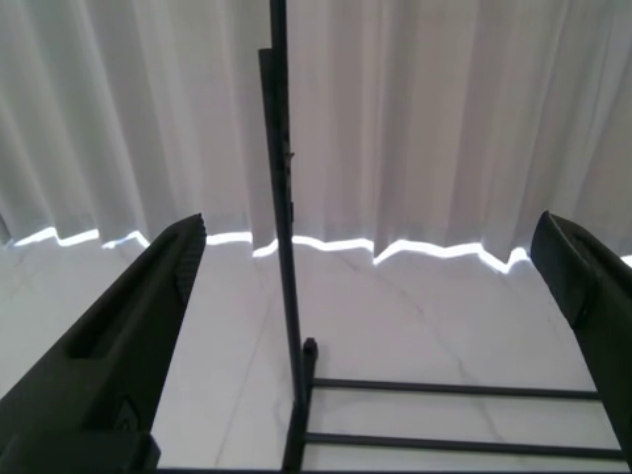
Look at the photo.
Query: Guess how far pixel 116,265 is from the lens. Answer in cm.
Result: around 146.0 cm
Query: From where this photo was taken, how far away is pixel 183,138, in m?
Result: around 1.390 m
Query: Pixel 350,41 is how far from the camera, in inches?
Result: around 46.3 in
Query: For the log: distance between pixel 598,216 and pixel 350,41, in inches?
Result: around 38.0 in
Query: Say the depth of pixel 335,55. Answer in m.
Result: around 1.199 m
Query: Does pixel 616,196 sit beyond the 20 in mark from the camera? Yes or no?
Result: yes
